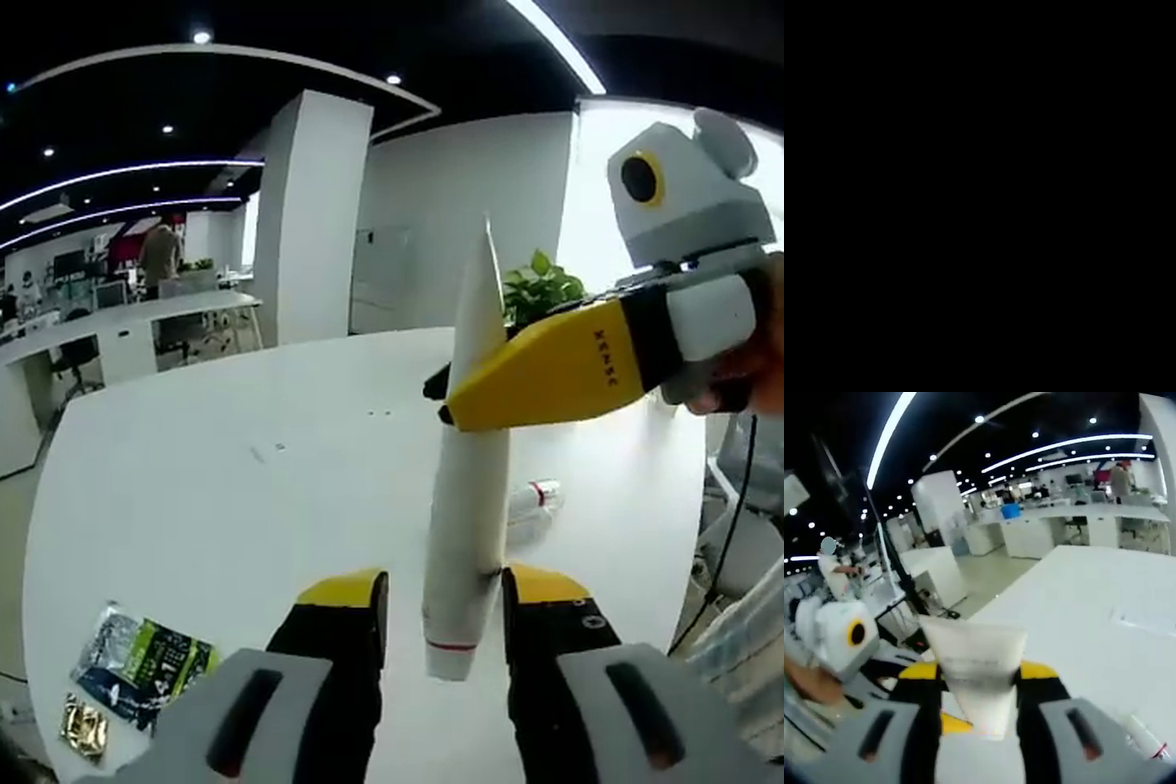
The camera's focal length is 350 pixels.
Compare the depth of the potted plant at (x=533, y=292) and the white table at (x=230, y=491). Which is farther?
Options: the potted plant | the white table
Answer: the potted plant
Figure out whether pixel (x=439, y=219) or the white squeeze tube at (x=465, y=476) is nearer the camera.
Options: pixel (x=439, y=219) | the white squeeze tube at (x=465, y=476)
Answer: the white squeeze tube at (x=465, y=476)
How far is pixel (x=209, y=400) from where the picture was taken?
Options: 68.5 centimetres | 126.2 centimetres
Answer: 68.5 centimetres
